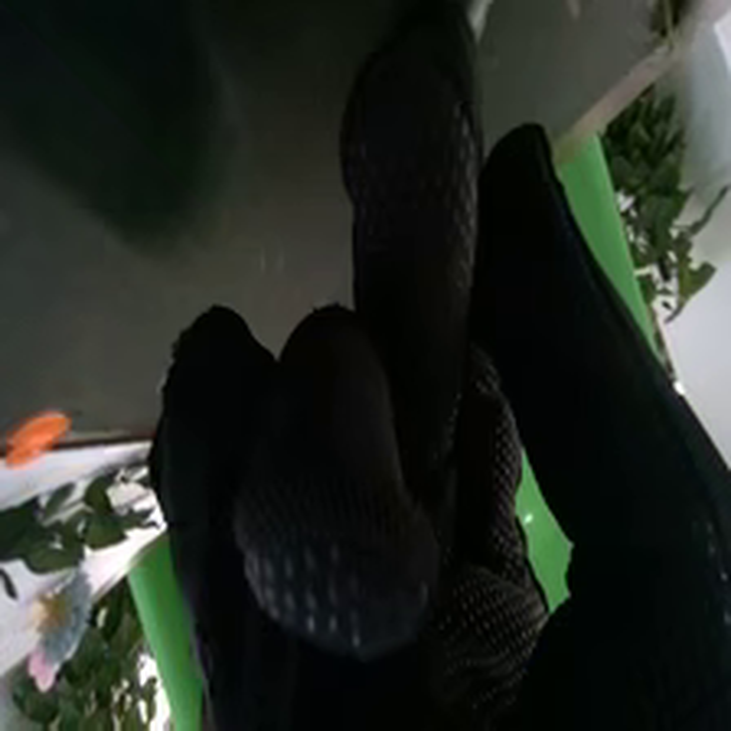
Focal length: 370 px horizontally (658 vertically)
Q1. what depth is point (174,637) at
In meters, please. Round it. Answer in JSON.
A1. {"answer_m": 1.4}

Q2. what depth is point (122,654) at
In meters, please. Round it. Answer in JSON.
A2. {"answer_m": 2.6}

Q3. what depth is point (660,230) at
In meters, please. Round it. Answer in JSON.
A3. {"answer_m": 2.2}

Q4. what depth is point (151,582) at
In meters, please. Round it. Answer in JSON.
A4. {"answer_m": 1.4}

Q5. what depth is point (621,187) at
In meters, please. Round it. Answer in JSON.
A5. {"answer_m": 2.2}

Q6. How far is point (621,187) to point (660,230) (meters)? Round it. Answer in JSON.
A6. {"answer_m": 0.3}

